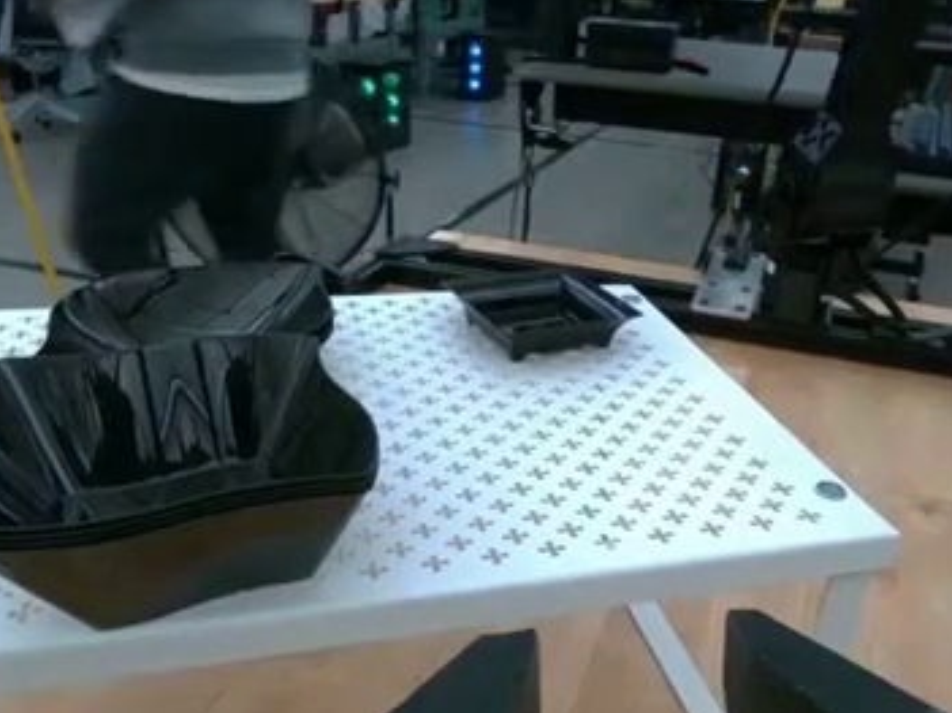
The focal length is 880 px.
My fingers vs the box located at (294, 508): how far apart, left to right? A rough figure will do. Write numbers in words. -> Left six centimetres.
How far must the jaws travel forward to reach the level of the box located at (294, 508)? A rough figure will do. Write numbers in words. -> Eight centimetres.
